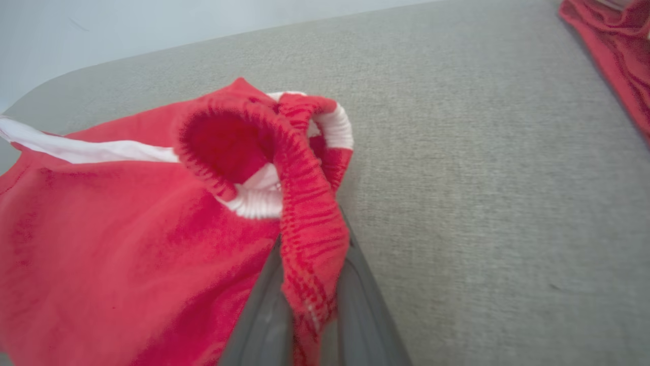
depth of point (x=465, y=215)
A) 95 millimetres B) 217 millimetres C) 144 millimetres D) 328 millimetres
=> A
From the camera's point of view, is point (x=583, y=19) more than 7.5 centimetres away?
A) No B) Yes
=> B
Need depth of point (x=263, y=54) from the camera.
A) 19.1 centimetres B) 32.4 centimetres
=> A
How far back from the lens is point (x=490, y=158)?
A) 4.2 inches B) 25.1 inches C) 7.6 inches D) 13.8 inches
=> A
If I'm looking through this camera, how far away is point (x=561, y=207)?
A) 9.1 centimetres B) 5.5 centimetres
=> A
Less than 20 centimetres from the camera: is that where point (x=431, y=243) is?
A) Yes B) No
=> A
